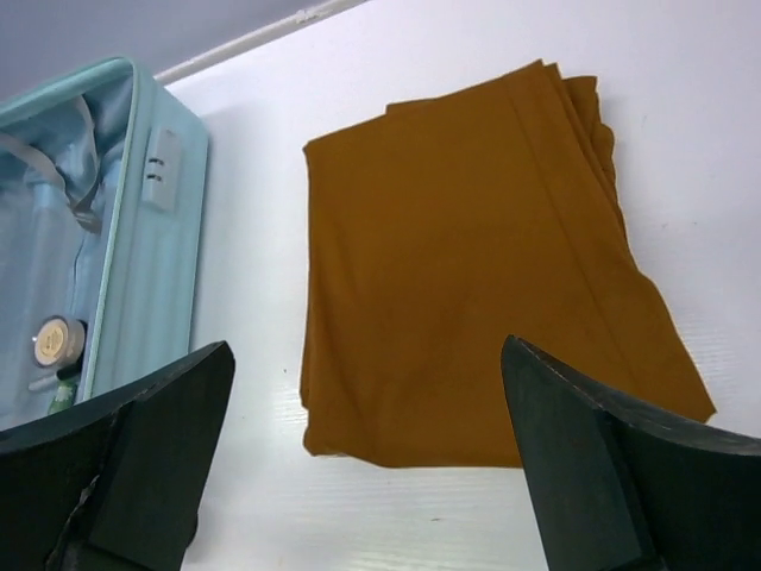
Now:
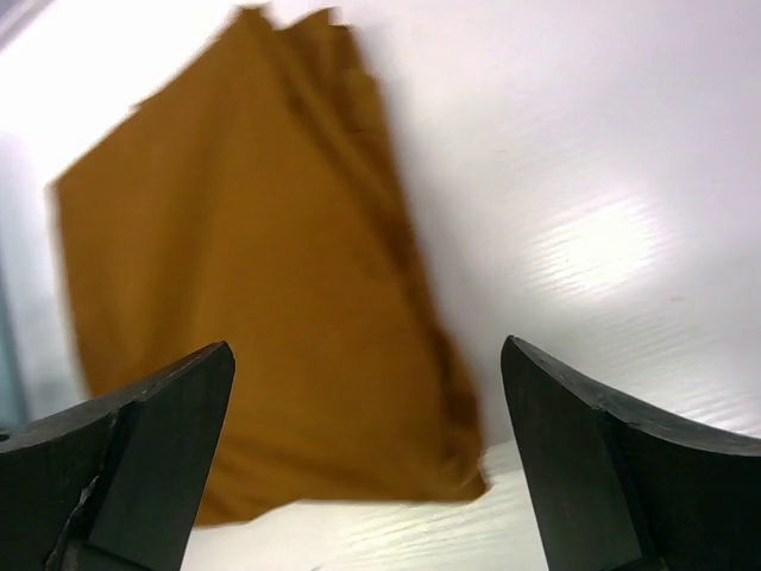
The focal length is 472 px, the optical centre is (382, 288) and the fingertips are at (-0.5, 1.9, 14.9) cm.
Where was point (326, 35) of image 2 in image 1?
[589, 95]
